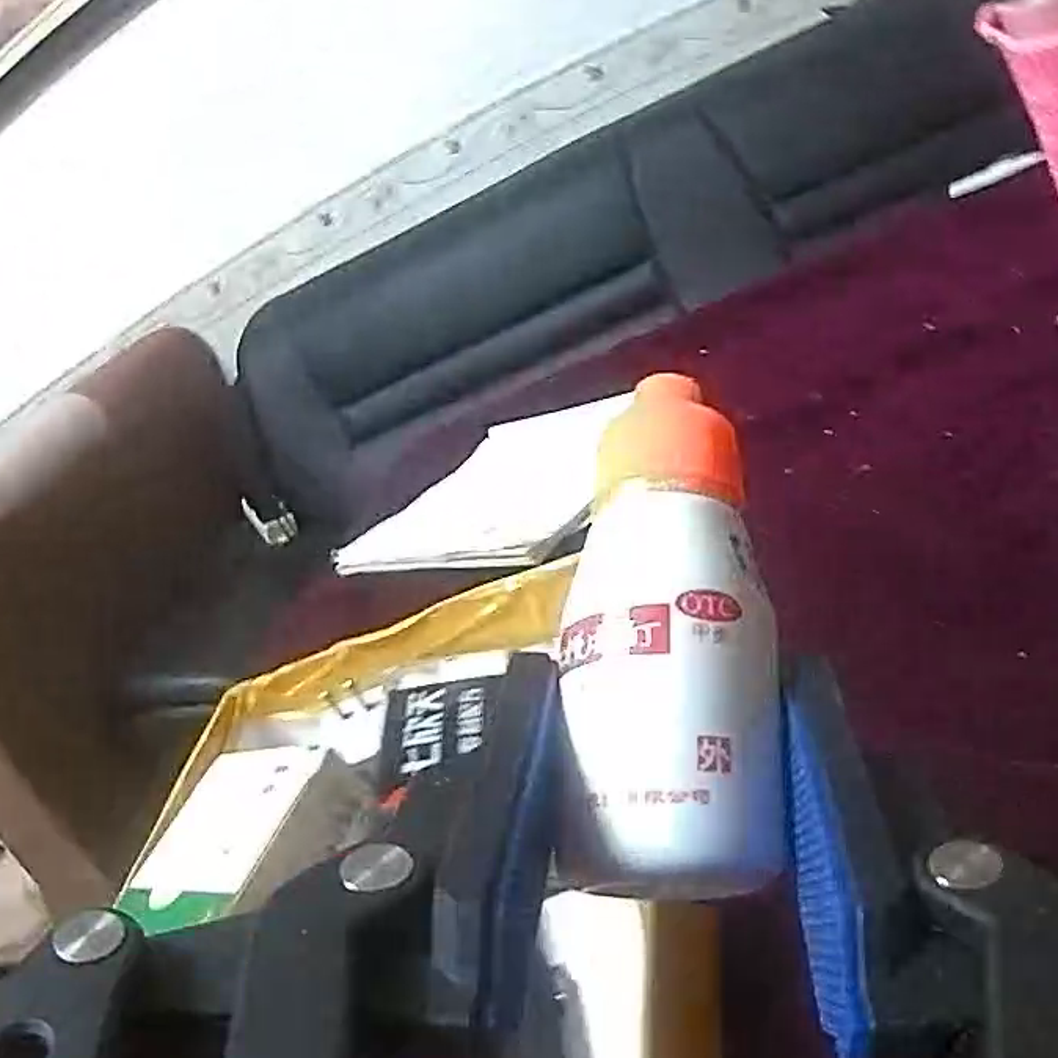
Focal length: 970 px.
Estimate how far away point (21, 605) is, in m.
1.148
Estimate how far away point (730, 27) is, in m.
1.664
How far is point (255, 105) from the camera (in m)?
1.700
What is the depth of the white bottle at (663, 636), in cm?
11.7
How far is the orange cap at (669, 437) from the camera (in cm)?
13.2
